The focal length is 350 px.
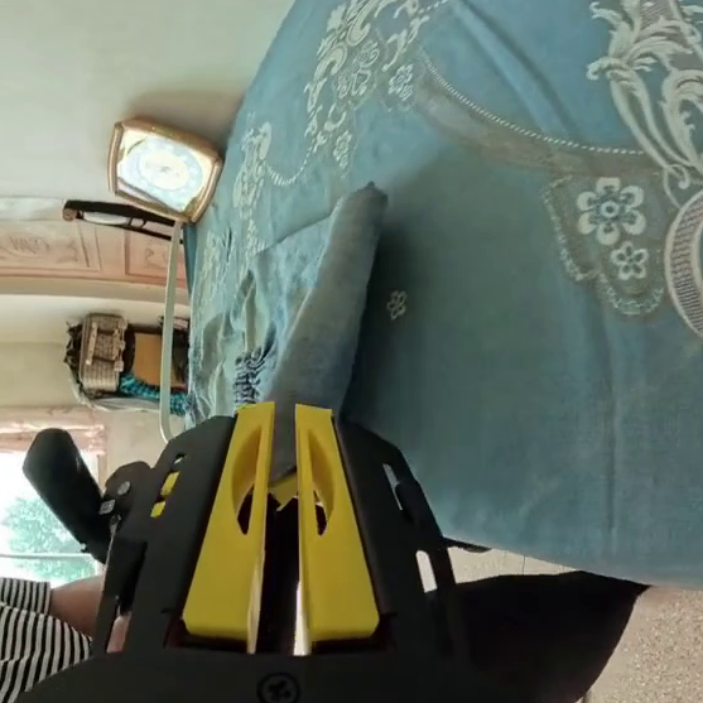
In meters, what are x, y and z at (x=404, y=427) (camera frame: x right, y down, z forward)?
(0.038, 0.052, 0.247)

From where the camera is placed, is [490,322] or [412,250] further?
[412,250]

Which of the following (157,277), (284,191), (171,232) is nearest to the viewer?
(284,191)

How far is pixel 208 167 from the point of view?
0.939 meters

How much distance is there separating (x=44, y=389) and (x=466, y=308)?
10.939 feet

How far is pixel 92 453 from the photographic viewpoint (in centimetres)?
235.6

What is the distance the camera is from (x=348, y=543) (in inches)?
2.72

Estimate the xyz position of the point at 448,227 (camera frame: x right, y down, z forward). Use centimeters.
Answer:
(6.8, -8.5, 23.8)

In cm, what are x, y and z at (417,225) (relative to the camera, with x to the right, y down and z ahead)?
(5.1, -9.6, 26.6)

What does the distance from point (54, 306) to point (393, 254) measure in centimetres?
246.8

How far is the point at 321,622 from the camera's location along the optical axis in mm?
52

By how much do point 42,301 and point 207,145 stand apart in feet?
5.713

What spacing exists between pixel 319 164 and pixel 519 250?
322 mm

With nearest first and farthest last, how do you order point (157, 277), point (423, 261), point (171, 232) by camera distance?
point (423, 261), point (171, 232), point (157, 277)

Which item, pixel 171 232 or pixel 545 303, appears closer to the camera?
pixel 545 303

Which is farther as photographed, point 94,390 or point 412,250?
point 94,390

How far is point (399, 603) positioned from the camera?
57mm

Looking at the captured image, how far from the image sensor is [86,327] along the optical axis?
6.380ft

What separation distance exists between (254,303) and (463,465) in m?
0.403

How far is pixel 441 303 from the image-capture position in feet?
0.779

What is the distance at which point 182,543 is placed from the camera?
60 mm

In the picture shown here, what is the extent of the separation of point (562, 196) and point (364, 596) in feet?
0.668

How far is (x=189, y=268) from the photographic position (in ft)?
3.710
